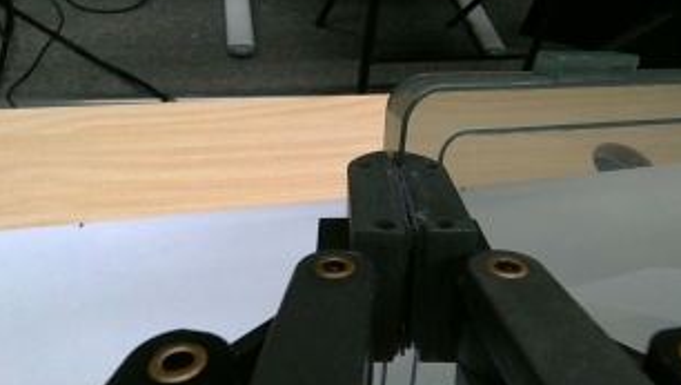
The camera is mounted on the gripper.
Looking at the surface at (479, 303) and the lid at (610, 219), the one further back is the lid at (610, 219).
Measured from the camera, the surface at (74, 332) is 20.3 cm away.
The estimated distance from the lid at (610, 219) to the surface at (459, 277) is 9.5 cm.
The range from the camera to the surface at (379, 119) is 33.4 cm.
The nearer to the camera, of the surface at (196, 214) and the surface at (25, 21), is the surface at (196, 214).
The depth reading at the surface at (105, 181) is 27.4 cm.
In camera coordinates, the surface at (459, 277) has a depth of 8.0 cm.
